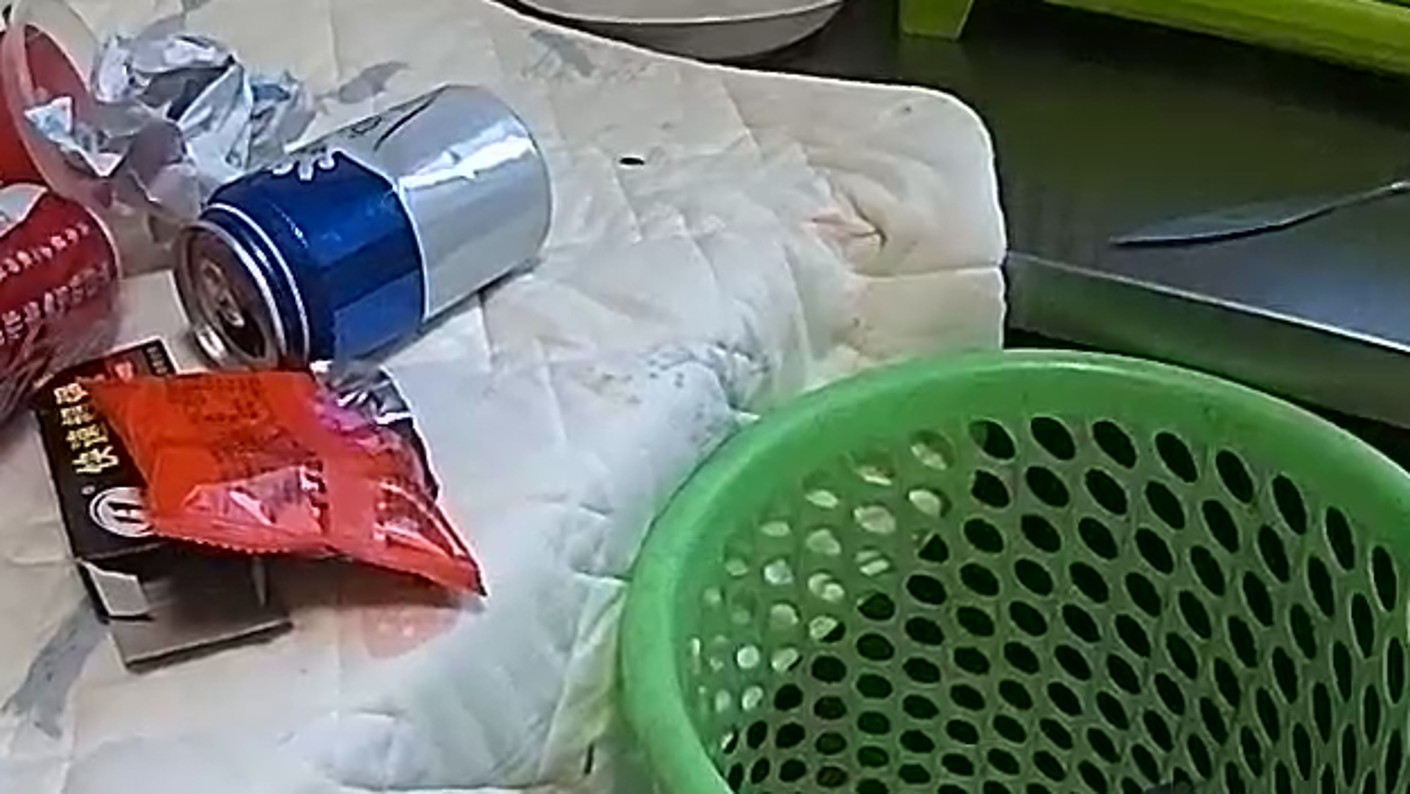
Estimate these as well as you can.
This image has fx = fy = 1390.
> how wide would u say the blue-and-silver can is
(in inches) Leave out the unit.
2.5
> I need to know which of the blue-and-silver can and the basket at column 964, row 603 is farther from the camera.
basket
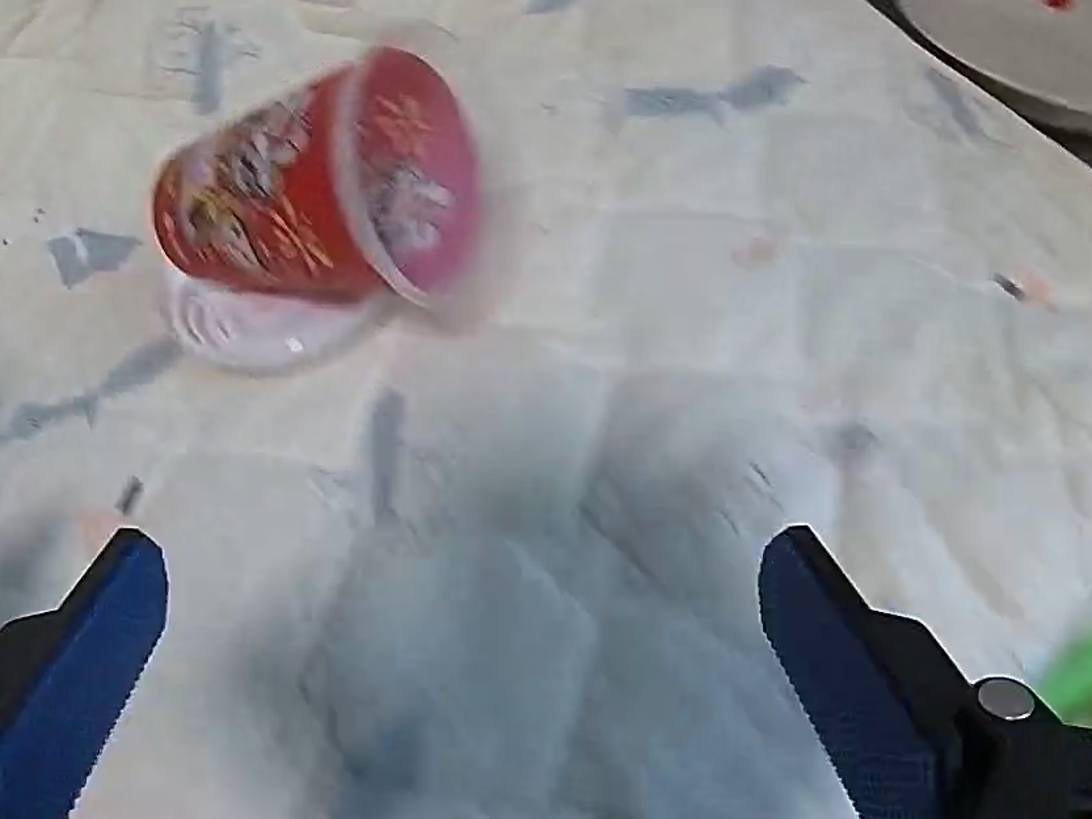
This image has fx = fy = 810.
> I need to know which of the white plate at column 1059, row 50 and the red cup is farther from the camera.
white plate
